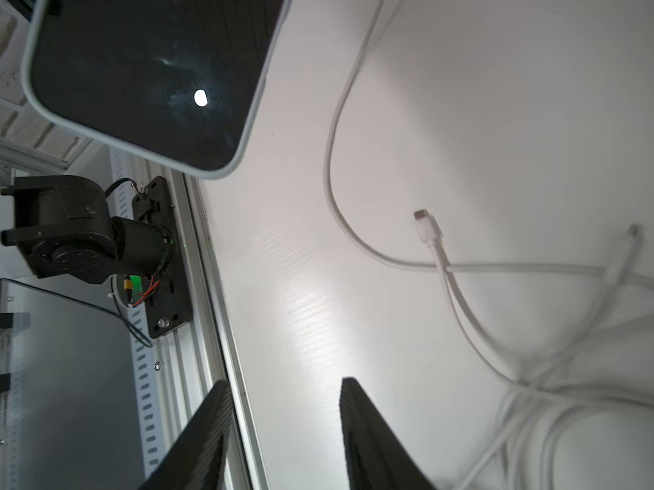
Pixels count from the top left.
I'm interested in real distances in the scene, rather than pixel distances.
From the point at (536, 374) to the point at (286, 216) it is 0.221 m.
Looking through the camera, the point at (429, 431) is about 0.211 m away.
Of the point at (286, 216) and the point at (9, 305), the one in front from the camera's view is the point at (286, 216).
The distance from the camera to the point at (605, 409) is 0.183 m.
